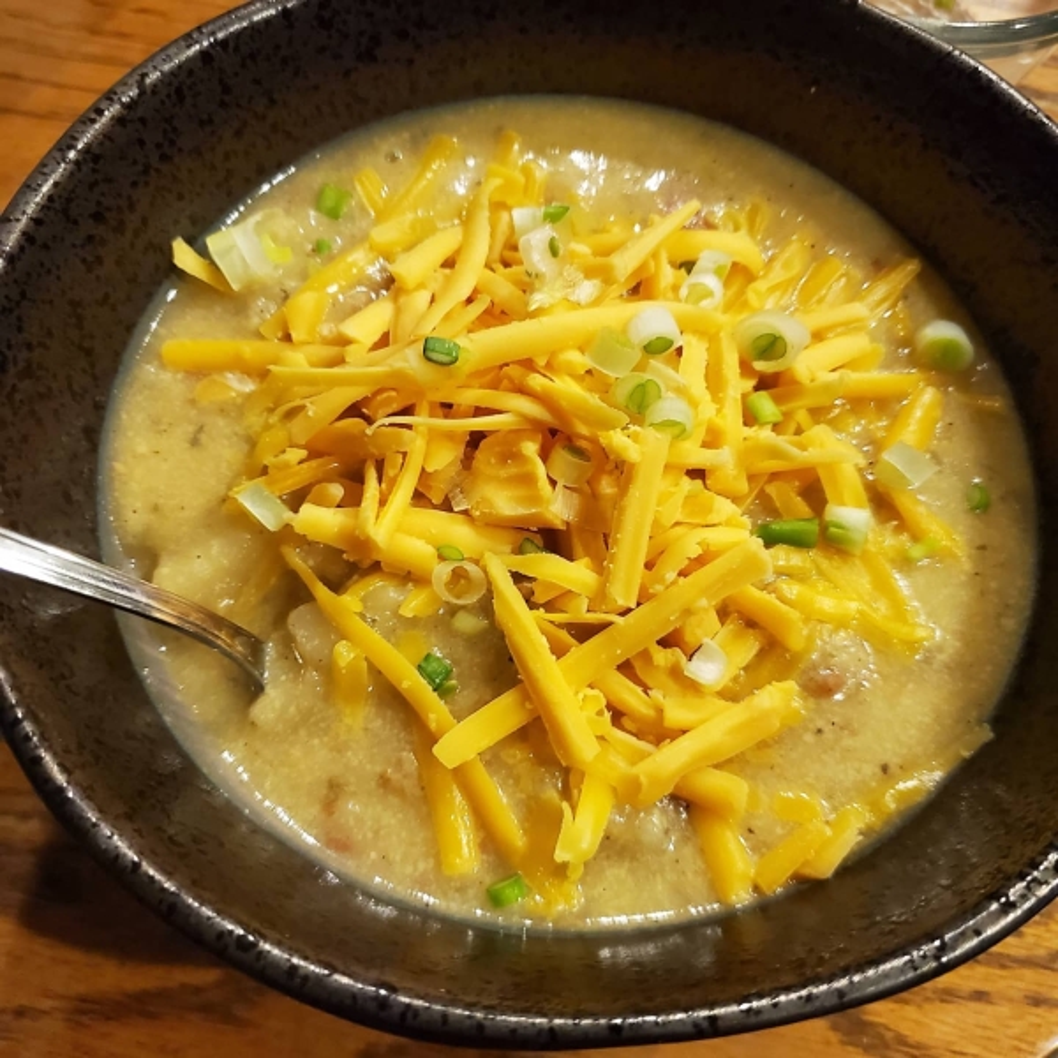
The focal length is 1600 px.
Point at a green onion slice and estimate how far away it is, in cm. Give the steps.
Pixel: (249, 249)
Endpoints: (223, 272), (284, 214)
Size in pixels = √((284 − 223)² + (272 − 214)²) = 84 px
Actual size ≈ 1.1 cm
Distance = focal length × actual size / size in pixels = 1600 × 1.1 / 84 = 21.0 cm
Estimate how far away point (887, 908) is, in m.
0.179
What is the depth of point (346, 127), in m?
0.220
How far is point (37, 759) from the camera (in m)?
0.167
